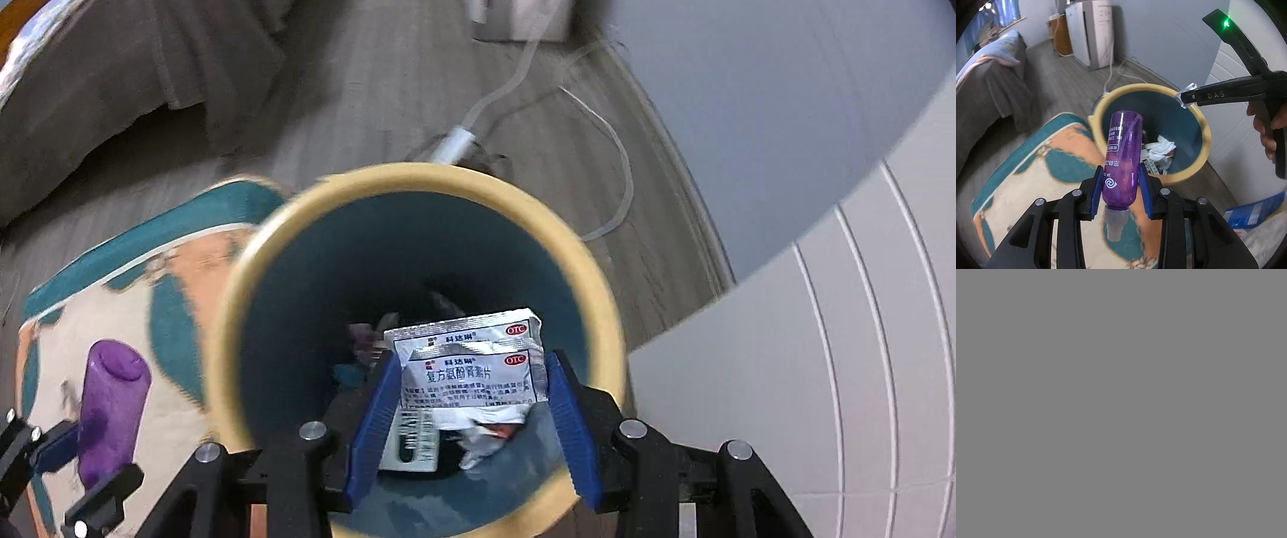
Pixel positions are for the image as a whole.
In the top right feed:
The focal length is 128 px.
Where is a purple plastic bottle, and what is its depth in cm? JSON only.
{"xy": [1122, 157], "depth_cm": 10.5}
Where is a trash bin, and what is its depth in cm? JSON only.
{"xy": [1203, 124], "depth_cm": 25.2}
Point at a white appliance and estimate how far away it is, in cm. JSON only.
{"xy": [1092, 31], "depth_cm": 61.2}
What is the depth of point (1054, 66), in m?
0.987
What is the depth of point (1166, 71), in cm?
62.5
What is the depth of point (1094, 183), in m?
0.088
